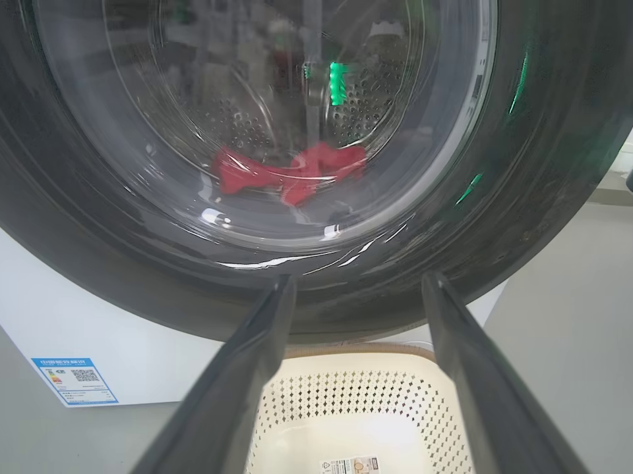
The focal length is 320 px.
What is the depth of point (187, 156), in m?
0.32
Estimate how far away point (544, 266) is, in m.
0.86
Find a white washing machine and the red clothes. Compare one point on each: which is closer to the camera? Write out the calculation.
White washing machine: at (34, 309), depth: about 31.2 cm
Red clothes: at (291, 171), depth: about 35.0 cm
Depths: 31.2 < 35.0
Answer: white washing machine
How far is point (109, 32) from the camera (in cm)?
24.4
